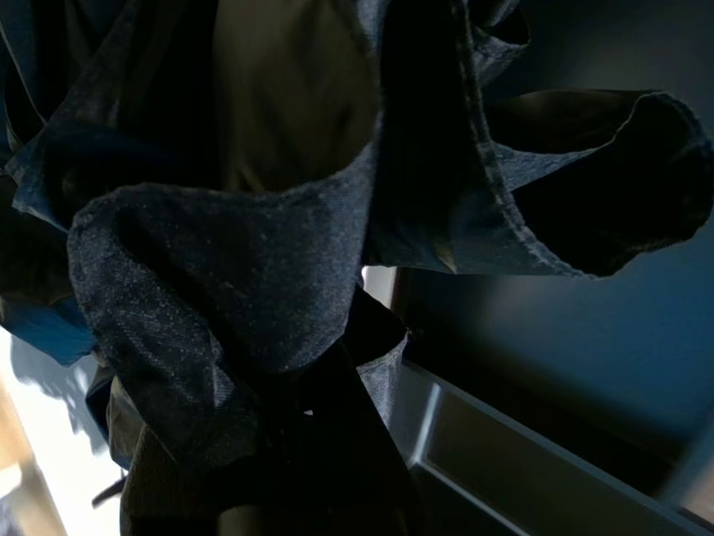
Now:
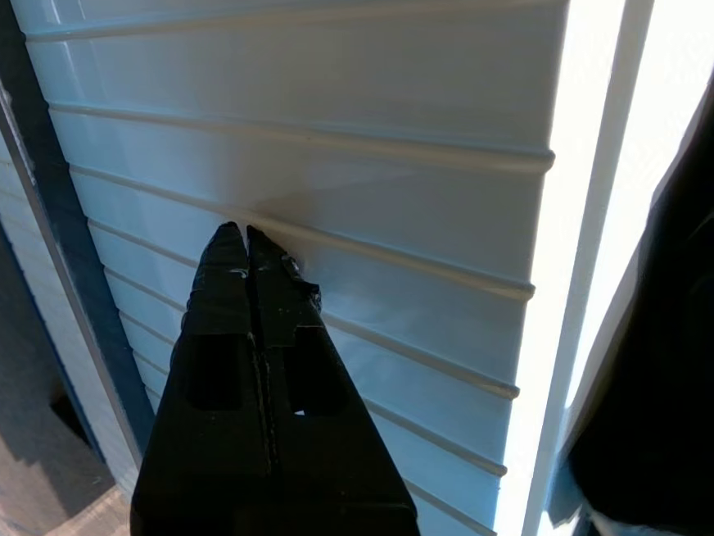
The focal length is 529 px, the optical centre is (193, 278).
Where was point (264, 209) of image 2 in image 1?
out of view
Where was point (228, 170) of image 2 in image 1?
out of view
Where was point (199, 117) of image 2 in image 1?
out of view
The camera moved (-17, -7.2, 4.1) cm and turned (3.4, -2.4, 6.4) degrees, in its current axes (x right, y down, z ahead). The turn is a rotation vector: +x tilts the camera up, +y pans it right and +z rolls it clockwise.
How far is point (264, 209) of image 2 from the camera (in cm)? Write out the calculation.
Same point in image 1: out of view, so can't triangulate
Depth by eye ≈ 13.3 cm
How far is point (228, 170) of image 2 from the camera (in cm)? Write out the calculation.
Same point in image 1: out of view, so can't triangulate
Depth by eye ≈ 13.8 cm
